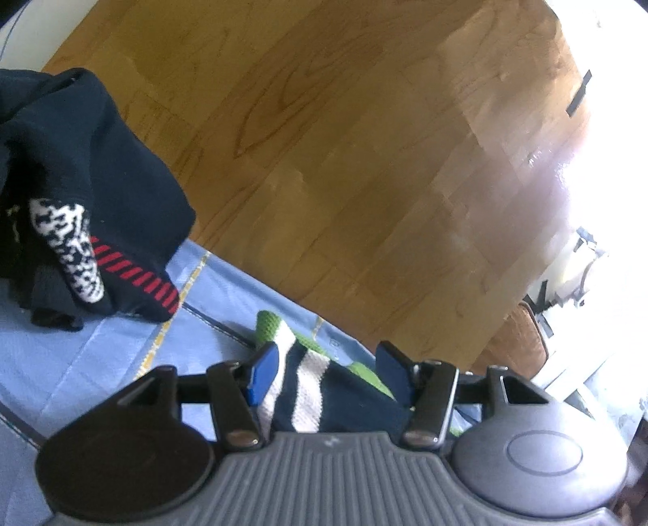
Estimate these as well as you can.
Q1. Pixel (225,187) is how far from the camera?
A1. The camera is 28.1 centimetres from pixel (225,187).

Q2. is the camera less than 24 centimetres away from pixel (199,366)
A2. yes

Q3. Work out how far pixel (204,76) is from the camera's viewpoint.
A3. Depth: 22.3 centimetres.

Q4. hey which is further back, pixel (234,195) or pixel (359,230)
A4. Pixel (359,230).

